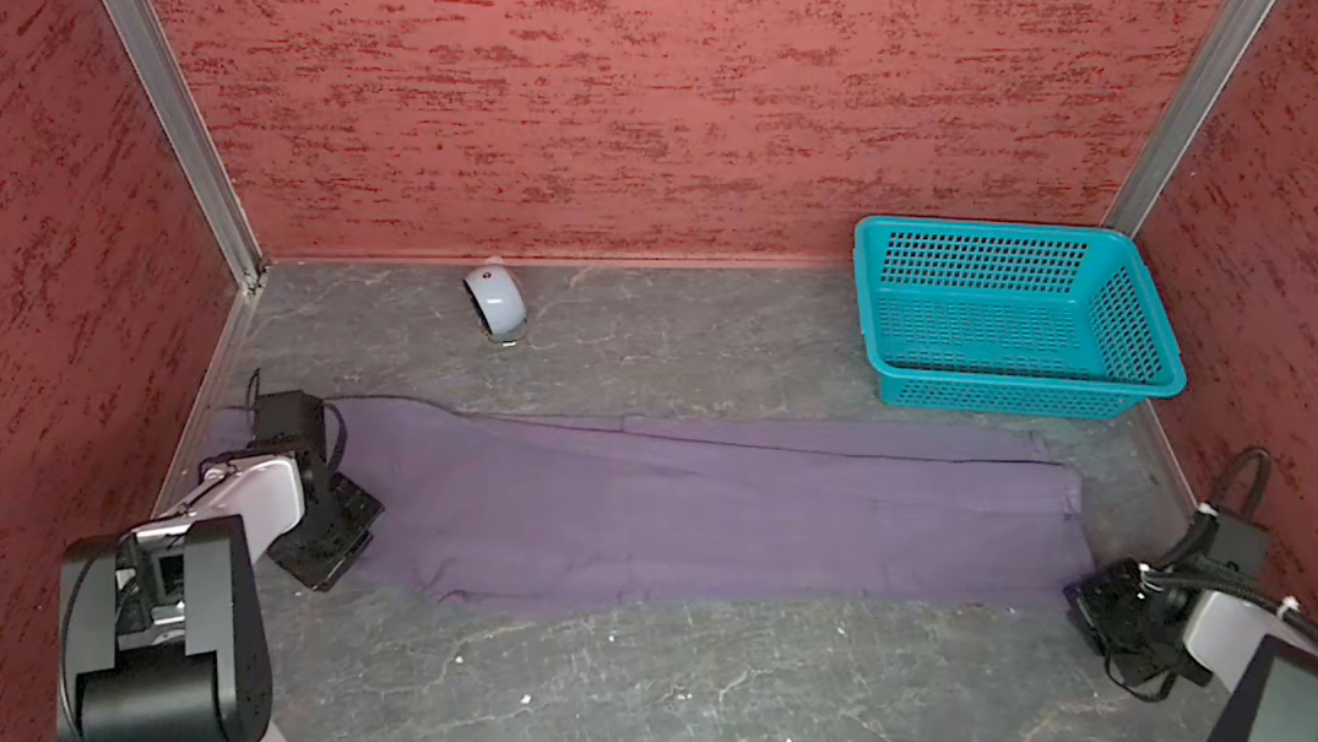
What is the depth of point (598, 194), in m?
1.174
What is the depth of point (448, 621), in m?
0.916
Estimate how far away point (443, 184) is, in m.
1.170
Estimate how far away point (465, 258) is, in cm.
127.1
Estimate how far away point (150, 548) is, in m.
0.515
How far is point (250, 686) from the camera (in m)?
0.493
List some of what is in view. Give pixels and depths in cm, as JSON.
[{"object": "white egg-shaped timer", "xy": [493, 291], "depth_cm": 108.9}]
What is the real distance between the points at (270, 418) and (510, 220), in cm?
51.7
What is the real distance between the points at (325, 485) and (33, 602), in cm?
33.2
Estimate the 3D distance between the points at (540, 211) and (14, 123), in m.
0.587
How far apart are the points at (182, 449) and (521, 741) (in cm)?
57.9
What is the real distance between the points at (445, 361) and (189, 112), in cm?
42.5
